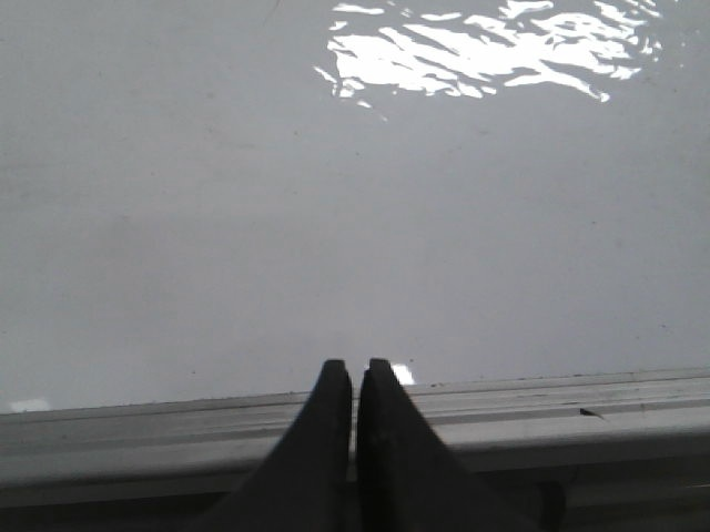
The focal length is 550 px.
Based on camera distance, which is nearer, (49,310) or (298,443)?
(298,443)

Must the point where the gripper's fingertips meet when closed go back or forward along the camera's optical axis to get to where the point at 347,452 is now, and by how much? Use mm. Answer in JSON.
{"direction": "back", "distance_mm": 23}

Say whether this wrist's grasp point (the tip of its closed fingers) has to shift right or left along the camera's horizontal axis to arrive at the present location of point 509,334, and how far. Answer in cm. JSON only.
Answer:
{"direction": "right", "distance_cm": 4.9}

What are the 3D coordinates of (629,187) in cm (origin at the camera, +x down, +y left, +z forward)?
(-1.9, -9.1, 18.4)

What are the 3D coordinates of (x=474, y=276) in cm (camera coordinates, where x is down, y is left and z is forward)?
(1.1, -3.8, 17.6)

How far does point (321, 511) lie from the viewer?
64mm

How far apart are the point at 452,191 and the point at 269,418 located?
0.299 feet

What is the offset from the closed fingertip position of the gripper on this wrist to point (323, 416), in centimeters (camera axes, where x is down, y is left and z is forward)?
(-0.5, 0.5, -2.9)

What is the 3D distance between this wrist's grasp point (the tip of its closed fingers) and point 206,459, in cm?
5.7

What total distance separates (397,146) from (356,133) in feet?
0.047

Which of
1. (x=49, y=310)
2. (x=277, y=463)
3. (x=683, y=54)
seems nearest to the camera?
(x=277, y=463)

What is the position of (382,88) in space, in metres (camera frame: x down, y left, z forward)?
(-0.053, -0.009, 0.185)

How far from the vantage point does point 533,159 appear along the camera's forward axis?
0.603 ft

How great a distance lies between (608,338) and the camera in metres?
0.175

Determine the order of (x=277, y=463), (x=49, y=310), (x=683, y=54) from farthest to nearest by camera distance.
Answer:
(x=683, y=54)
(x=49, y=310)
(x=277, y=463)

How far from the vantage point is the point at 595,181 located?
0.184 meters

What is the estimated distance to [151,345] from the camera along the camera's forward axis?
167 millimetres

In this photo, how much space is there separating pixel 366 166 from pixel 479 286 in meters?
0.054

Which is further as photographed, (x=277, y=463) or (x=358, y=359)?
(x=358, y=359)

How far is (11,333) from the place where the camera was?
166 mm

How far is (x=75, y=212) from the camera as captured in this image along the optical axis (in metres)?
0.174

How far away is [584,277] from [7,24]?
20.7 cm

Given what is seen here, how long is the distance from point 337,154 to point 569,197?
78 millimetres

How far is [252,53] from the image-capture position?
0.607 ft

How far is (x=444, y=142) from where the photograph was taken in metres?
0.183

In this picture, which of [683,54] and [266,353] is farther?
[683,54]

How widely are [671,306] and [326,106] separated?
130mm
